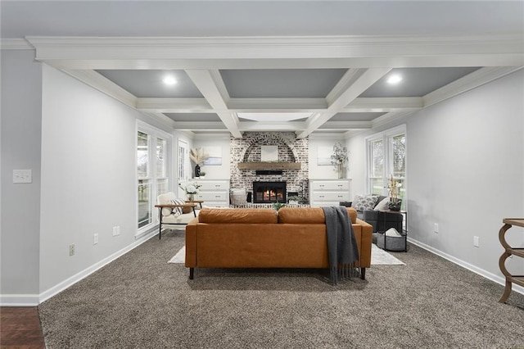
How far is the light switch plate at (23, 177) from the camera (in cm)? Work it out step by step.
Opposite edges: (12, 176), (31, 176)
Actual size ≈ 18.8 cm
Size in the image = 31 - 12 = 19 px
Focal length ≈ 250 px
Depth = focal length × actual size / size in the image = 250 × 18.8 / 19 = 247.4 cm
